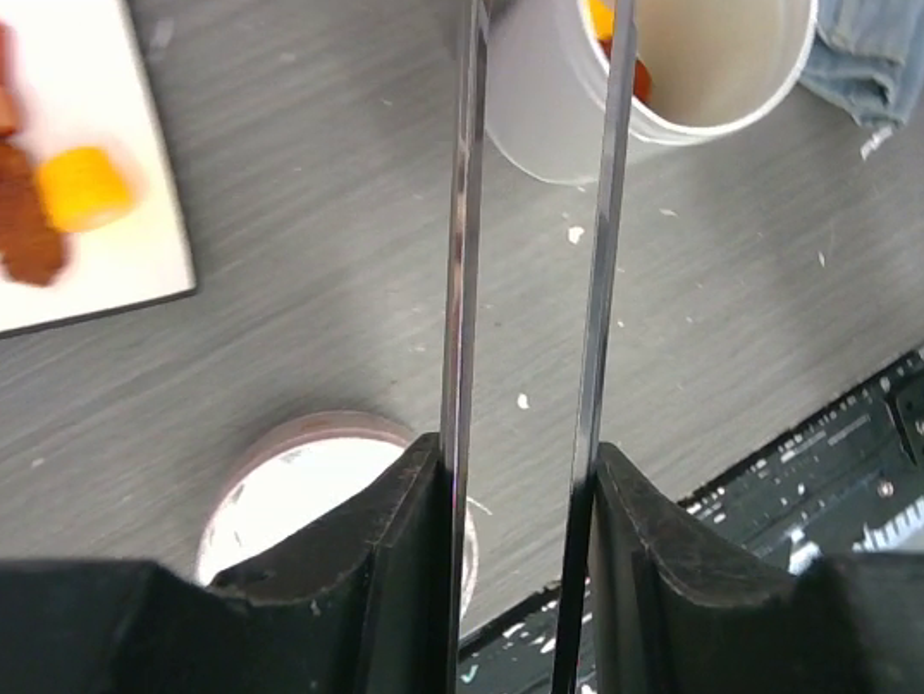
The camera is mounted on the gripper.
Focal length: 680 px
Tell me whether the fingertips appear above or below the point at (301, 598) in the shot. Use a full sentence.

The fingertips appear above the point at (301, 598) in the shot.

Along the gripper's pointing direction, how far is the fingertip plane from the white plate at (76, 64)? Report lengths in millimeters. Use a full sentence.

Counting only the direction the gripper points, the white plate at (76, 64) is ahead of the jaw tips by 228mm.

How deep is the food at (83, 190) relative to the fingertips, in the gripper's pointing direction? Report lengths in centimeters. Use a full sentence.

Only counting the approach direction, the food at (83, 190) is forward of the fingertip plane by 16.8cm.

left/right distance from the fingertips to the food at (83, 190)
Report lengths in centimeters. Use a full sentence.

Centering the tool tip on the food at (83, 190) calls for a sideways translation of 19.3cm to the left.

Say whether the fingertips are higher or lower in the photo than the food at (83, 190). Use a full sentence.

In the photo, the fingertips appear lower than the food at (83, 190).

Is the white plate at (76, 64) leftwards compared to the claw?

Yes

